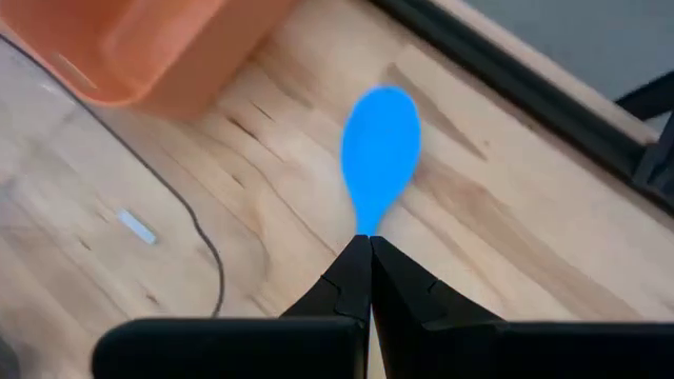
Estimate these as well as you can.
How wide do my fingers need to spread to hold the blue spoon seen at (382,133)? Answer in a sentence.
The true width of the blue spoon seen at (382,133) is 5.6 cm.

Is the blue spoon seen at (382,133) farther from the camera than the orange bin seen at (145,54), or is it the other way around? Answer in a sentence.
From the camera's viewpoint, the farther of the blue spoon seen at (382,133) and the orange bin seen at (145,54) is the orange bin.

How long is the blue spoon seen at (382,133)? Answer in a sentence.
The length of the blue spoon seen at (382,133) is about 10.1 cm.

